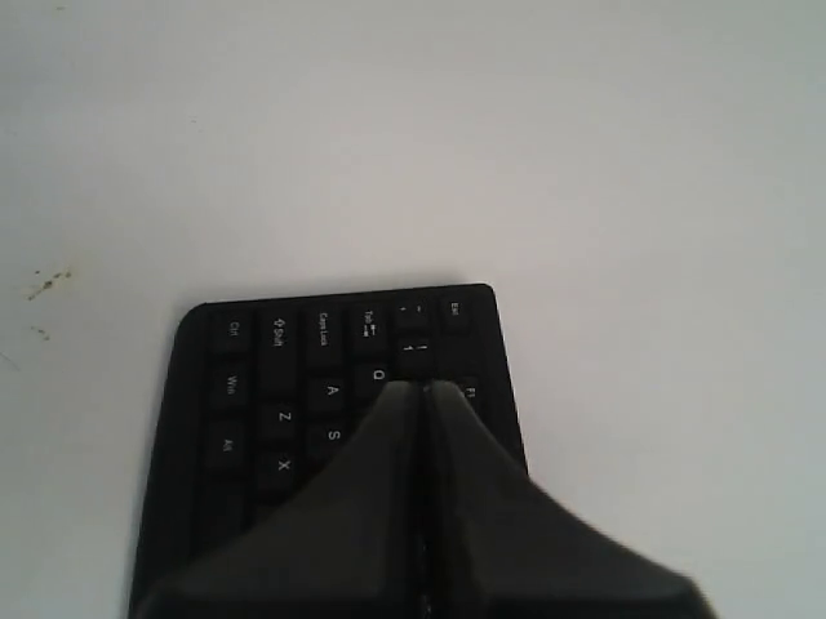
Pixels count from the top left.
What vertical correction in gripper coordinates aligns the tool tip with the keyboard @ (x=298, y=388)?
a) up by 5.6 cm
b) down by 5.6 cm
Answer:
b
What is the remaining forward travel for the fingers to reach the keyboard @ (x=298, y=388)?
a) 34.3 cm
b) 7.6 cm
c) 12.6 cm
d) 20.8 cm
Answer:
c
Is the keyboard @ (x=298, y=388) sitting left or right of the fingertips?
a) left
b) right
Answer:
a
